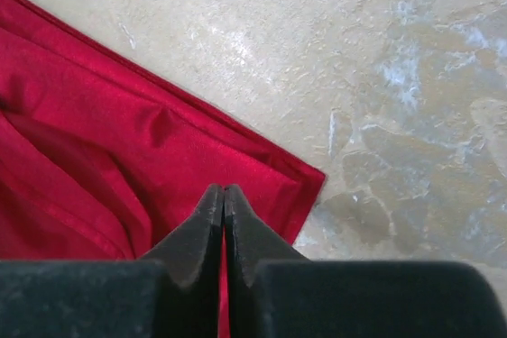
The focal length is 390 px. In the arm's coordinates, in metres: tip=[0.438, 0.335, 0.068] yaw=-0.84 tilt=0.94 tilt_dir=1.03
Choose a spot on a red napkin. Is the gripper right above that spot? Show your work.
Red napkin: pixel (101, 150)
Spot straight below the gripper: (259, 180)
Offset right in the picture ≈ -0.093 m
Offset up in the picture ≈ 0.015 m
Picture right, in the arm's axes = (cos(yaw), sin(yaw)) = (cos(-0.84), sin(-0.84)) = (0.667, -0.745)
Picture up, in the arm's axes = (-sin(yaw), cos(yaw)) = (0.745, 0.667)
Move = offset right × picture right + offset up × picture up = -0.093 × (0.667, -0.745) + 0.015 × (0.745, 0.667) = (-0.051, 0.079) m
Goal = tip + move = (0.438, 0.335) + (-0.051, 0.079) = (0.387, 0.414) m
Distance to move = √((-0.051)² + 0.079²) = 0.094 m
Lined up (within 0.02 m)? 0.094 ≥ 0.02, so no
